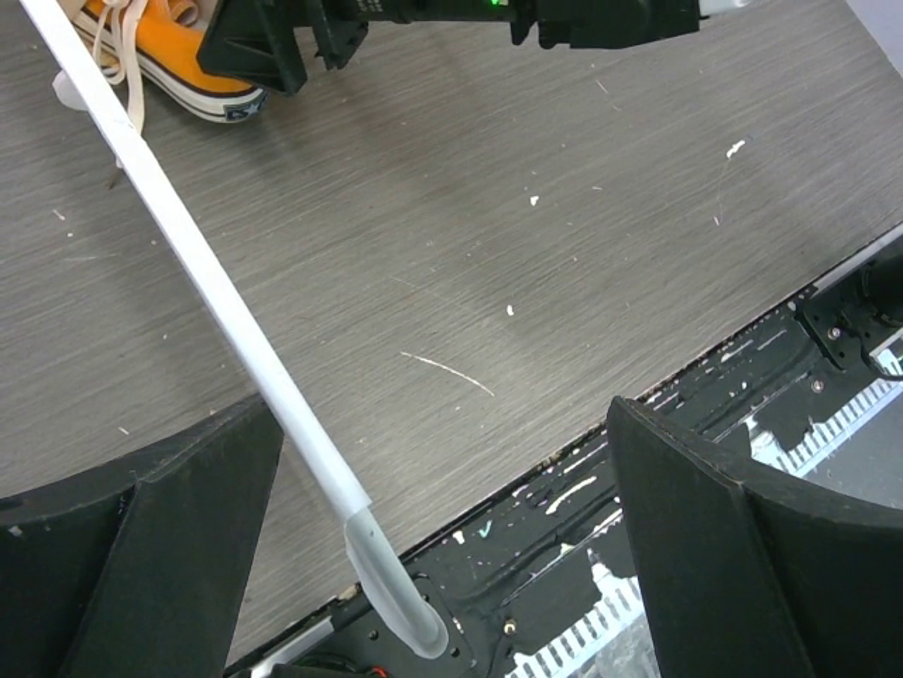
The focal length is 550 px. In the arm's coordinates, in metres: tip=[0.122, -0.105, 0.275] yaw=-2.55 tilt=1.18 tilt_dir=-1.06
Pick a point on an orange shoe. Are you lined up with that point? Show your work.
Orange shoe: pixel (148, 38)
Going straight down, the gripper lands at: (367, 467)
Offset right in the image ≈ -0.171 m
Offset up in the image ≈ 0.278 m
Image right, in the arm's axes = (cos(yaw), sin(yaw)) = (cos(-2.55), sin(-2.55)) = (-0.830, -0.558)
Image up, in the arm's axes = (-sin(yaw), cos(yaw)) = (0.558, -0.830)
Move = offset right × image right + offset up × image up = -0.171 × (-0.830, -0.558) + 0.278 × (0.558, -0.830) = (0.297, -0.135) m
New position = tip + move = (0.122, -0.105) + (0.297, -0.135) = (0.419, -0.240) m
Length of the move = √(0.297² + (-0.135)²) = 0.326 m
Lined up (within 0.02 m)? 0.326 ≥ 0.02, so no
